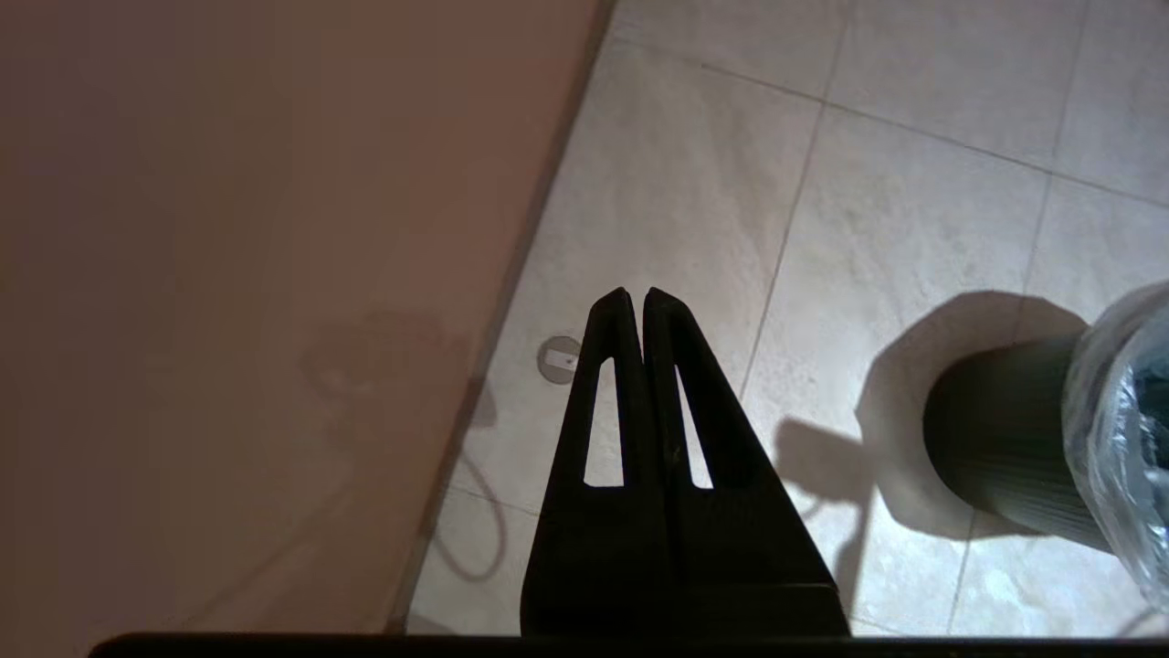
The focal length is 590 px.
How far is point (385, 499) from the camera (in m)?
0.52
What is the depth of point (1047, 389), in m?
0.51
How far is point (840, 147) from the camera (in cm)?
77.2
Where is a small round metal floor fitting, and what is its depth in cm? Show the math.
Position in the image: (558, 357)
Edges: (552, 382), (561, 335)
Size in pixels = sqrt((561 - 552)^2 + (382 - 335)^2) = 48 px
Physical size: about 5.8 cm
Depth = focal length * physical size / size in pixels = 590 * 5.8 / 48 = 71.3 cm
